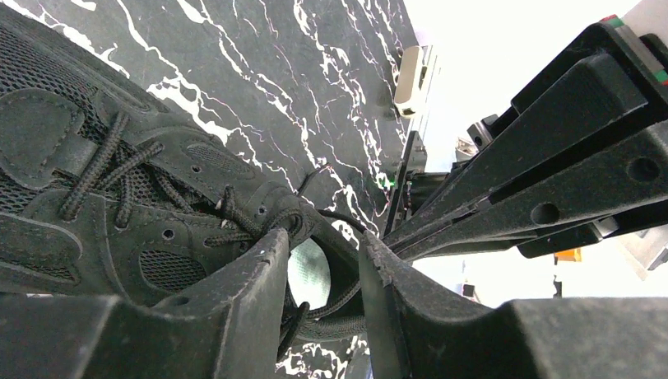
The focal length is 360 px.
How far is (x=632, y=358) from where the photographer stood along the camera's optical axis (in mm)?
31

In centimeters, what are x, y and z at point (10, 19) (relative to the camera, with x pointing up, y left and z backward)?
(5.4, 10.2, -11.0)

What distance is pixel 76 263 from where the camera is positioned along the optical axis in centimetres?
11.7

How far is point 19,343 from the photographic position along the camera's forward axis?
0.030 metres

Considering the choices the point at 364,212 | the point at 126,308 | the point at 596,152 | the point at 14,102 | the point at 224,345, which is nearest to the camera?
the point at 126,308

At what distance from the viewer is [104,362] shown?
32 millimetres

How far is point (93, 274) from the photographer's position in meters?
0.121

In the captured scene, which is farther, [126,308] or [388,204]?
[388,204]

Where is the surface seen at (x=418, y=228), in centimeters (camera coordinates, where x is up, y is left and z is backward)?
(-1.8, -3.8, -16.1)

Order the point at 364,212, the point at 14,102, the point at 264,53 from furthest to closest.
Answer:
the point at 364,212 > the point at 264,53 > the point at 14,102

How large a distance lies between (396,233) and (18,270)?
143 millimetres

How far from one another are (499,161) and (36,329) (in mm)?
148

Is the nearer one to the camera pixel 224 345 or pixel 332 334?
pixel 224 345

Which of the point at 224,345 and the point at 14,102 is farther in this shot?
the point at 14,102

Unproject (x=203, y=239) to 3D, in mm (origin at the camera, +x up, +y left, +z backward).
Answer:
(-19, 50, -134)

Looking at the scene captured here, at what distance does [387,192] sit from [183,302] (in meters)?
0.429

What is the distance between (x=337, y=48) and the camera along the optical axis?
1.250 feet

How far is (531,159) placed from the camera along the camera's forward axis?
13.6cm

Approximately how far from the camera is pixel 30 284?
0.120 metres

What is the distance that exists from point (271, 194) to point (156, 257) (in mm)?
53

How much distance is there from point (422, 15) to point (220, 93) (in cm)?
47.1

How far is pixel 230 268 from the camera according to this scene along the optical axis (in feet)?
0.319

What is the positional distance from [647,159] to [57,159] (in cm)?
18.1
